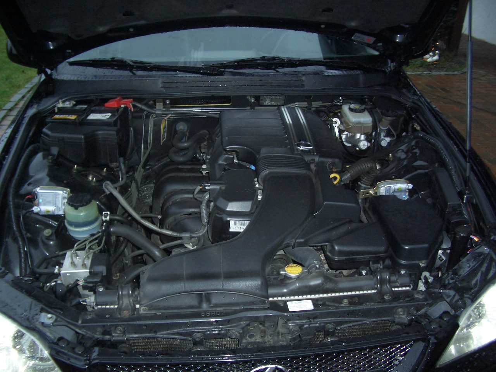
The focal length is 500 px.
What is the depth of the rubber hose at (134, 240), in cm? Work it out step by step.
Edges: (112, 225), (164, 257)
Real size ≈ 15.9 cm
Apparent size = sqrt((164 - 112)^2 + (257 - 225)^2) = 61 px
Depth = focal length * real size / apparent size = 500 * 15.9 / 61 = 130.3 cm
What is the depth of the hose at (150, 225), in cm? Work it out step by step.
Edges: (103, 189), (208, 200)
Real size ≈ 28.2 cm
Apparent size = sqrt((208 - 103)^2 + (200 - 189)^2) = 106 px
Depth = focal length * real size / apparent size = 500 * 28.2 / 106 = 133.0 cm
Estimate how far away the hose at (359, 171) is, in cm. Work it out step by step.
Edges: (339, 182), (377, 163)
Real size ≈ 12.7 cm
Apparent size = sqrt((377 - 339)^2 + (182 - 163)^2) = 42 px
Depth = focal length * real size / apparent size = 500 * 12.7 / 42 = 151.2 cm
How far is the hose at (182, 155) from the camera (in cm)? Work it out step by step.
Edges: (168, 155), (195, 153)
Real size ≈ 9.2 cm
Apparent size = sqrt((195 - 168)^2 + (155 - 153)^2) = 27 px
Depth = focal length * real size / apparent size = 500 * 9.2 / 27 = 170.4 cm
